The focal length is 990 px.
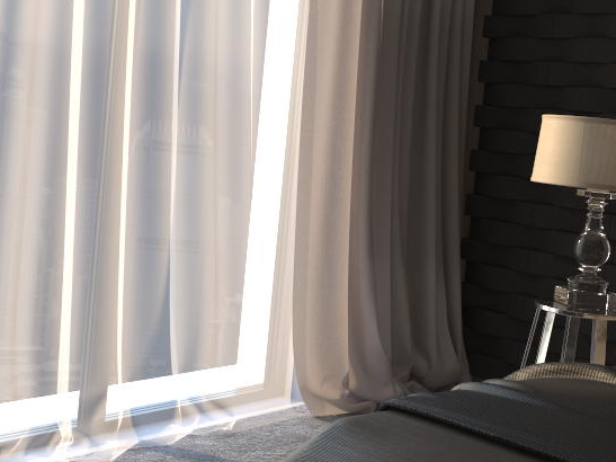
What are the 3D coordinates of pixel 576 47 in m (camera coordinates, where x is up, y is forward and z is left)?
(0.75, 3.91, -1.08)

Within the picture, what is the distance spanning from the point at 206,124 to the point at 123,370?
0.85 meters

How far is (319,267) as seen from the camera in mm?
3923

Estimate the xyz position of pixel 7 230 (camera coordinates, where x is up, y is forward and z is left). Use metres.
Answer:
(0.00, 3.00, 0.83)

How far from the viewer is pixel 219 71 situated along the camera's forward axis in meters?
3.51

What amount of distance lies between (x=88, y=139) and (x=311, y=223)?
0.99 meters

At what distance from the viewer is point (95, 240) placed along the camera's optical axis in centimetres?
322

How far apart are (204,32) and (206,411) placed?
132 centimetres

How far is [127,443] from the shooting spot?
11.1 ft

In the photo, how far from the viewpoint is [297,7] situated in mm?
3725

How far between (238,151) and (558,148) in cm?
114

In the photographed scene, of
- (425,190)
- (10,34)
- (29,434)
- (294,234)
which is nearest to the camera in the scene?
(10,34)

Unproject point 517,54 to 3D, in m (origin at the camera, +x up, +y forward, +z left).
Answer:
(0.76, 4.15, -0.89)

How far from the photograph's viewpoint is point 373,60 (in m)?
3.88

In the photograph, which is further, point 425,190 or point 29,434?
point 425,190

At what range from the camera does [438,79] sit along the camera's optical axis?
4.28m

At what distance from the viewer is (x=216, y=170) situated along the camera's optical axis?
3.55 meters

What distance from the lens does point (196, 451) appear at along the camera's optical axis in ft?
11.4

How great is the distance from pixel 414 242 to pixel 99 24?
168cm

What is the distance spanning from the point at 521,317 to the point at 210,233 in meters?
1.41

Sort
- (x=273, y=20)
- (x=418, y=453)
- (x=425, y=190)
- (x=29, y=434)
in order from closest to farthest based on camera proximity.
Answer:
(x=418, y=453)
(x=29, y=434)
(x=273, y=20)
(x=425, y=190)

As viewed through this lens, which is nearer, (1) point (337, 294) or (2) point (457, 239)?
(1) point (337, 294)

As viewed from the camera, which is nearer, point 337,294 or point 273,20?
point 273,20
